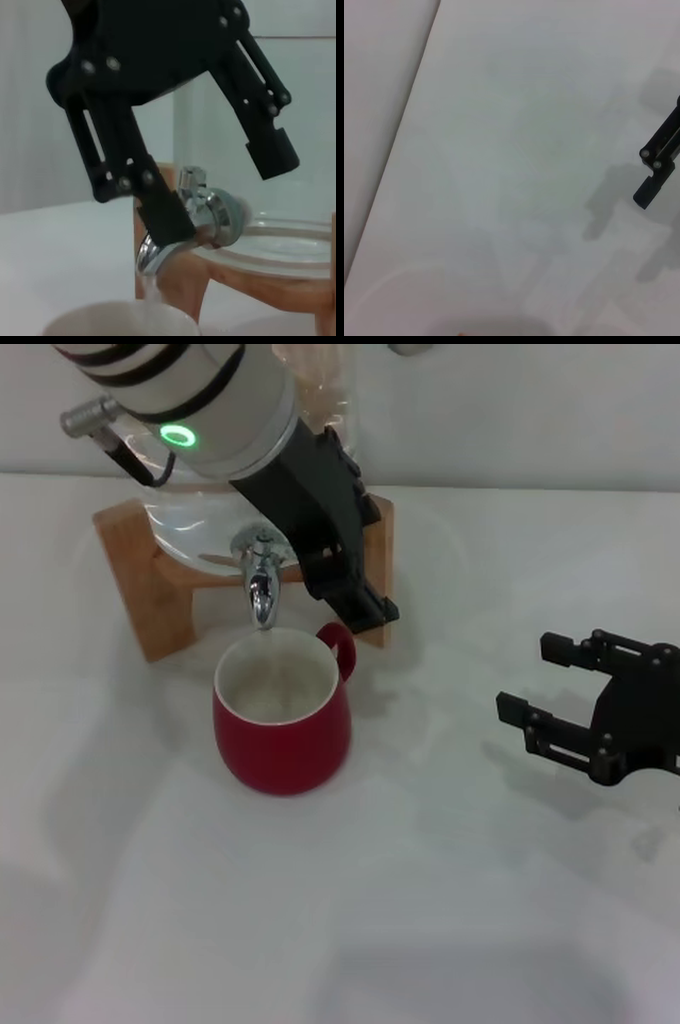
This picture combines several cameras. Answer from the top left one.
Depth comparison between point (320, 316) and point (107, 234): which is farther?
point (107, 234)
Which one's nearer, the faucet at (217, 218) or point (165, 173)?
faucet at (217, 218)
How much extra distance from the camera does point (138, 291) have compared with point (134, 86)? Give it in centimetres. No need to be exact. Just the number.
23
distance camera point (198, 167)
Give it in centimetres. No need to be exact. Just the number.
36
